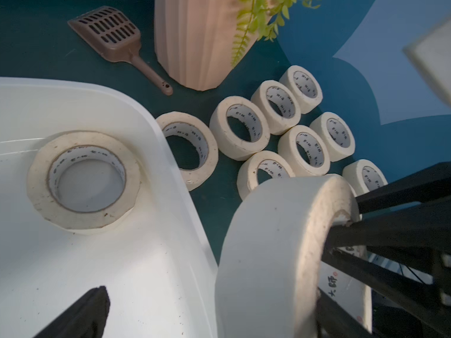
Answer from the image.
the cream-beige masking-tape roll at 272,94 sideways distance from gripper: right 14.7 cm
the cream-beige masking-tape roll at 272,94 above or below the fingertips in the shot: above
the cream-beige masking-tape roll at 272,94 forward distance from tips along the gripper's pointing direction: 39.7 cm
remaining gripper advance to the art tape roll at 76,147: 15.4 cm
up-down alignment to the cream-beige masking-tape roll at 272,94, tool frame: up 3.0 cm
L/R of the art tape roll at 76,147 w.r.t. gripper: left
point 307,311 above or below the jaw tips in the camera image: below
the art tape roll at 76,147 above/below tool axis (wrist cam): up 0.7 cm
